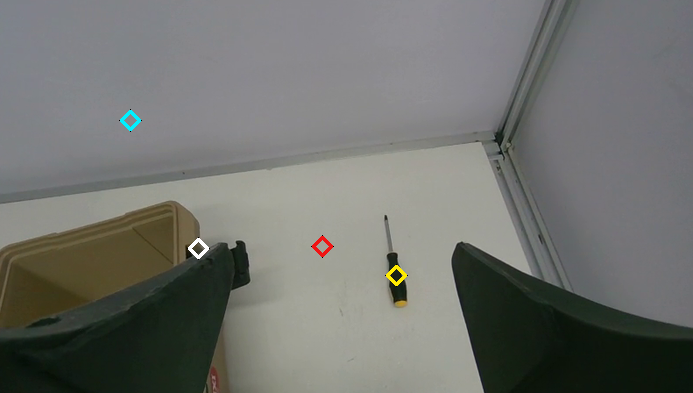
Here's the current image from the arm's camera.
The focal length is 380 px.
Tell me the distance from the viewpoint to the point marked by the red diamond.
61.4 cm

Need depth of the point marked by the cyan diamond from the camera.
61.4 cm

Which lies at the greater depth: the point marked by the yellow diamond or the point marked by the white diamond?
the point marked by the yellow diamond

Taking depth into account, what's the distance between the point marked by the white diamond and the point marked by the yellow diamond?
27.8 cm

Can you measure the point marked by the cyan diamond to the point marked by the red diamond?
37.3 cm

